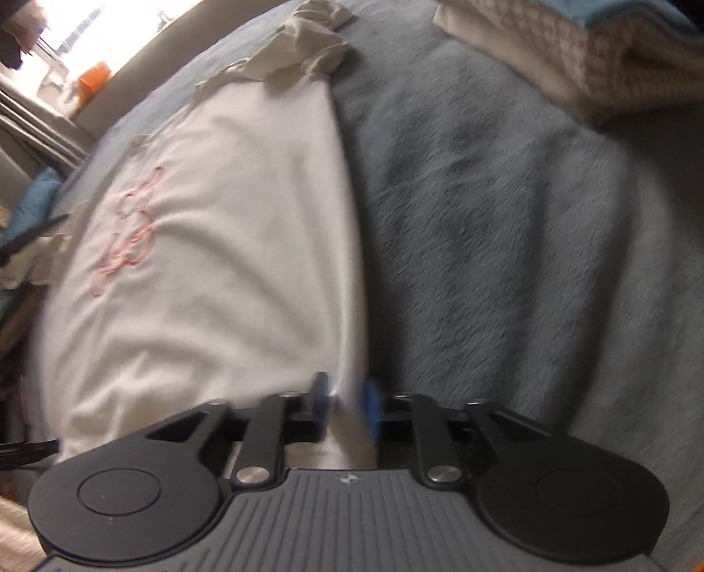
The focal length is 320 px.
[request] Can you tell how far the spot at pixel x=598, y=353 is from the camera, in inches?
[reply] 5.0
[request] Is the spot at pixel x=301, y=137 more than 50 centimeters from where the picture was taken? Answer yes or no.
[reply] No
